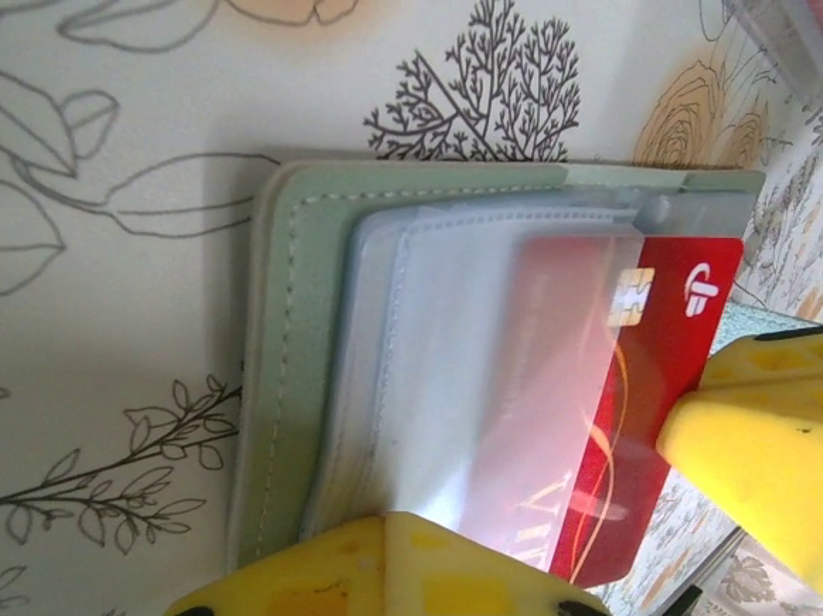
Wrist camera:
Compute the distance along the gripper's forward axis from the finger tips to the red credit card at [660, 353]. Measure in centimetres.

~2.9 centimetres.

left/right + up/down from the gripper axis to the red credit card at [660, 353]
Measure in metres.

0.056 metres right and 0.021 metres up.

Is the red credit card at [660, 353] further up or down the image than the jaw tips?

Up.

